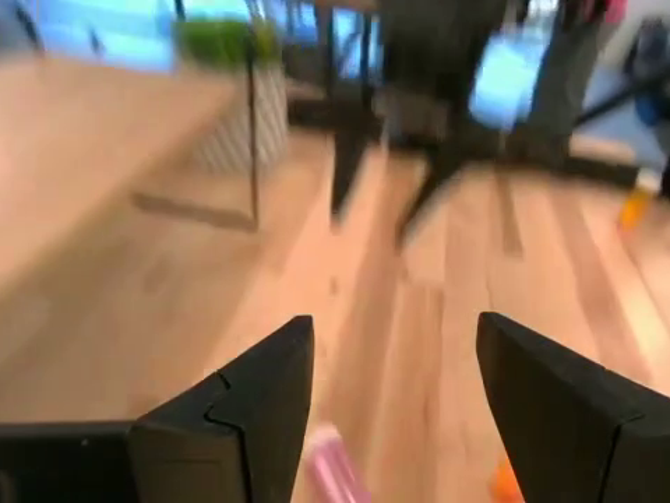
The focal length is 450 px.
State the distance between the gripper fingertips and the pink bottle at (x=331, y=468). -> 21.3 cm
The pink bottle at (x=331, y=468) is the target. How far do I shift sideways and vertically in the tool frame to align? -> 2.5 cm to the left, 17.0 cm down
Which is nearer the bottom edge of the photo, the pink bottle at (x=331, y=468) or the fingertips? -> the pink bottle at (x=331, y=468)
